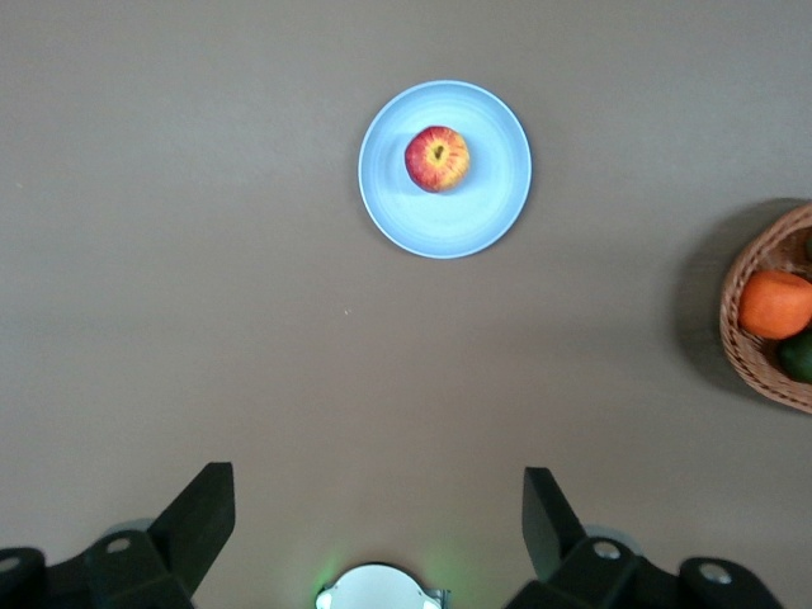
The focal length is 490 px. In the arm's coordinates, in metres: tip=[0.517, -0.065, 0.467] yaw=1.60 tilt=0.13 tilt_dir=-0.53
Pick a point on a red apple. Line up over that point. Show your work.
Red apple: at (437, 160)
Spot straight below the gripper: (427, 284)
Error right in the picture ~ 0.014 m
Error up in the picture ~ 0.145 m
Picture right, in the arm's axes = (cos(yaw), sin(yaw)) = (cos(1.60), sin(1.60)) = (-0.029, 1.000)
Picture up, in the arm's axes = (-sin(yaw), cos(yaw)) = (-1.000, -0.029)
Move = error right * picture right + error up * picture up = 0.014 * (-0.029, 1.000) + 0.145 * (-1.000, -0.029) = (-0.145, 0.010) m
Goal = tip + move = (0.517, -0.065) + (-0.145, 0.010) = (0.372, -0.055) m
Distance to move = sqrt((-0.145)**2 + 0.010**2) = 0.145 m
Lined up already (within 0.02 m)? 0.145 >= 0.02, so no
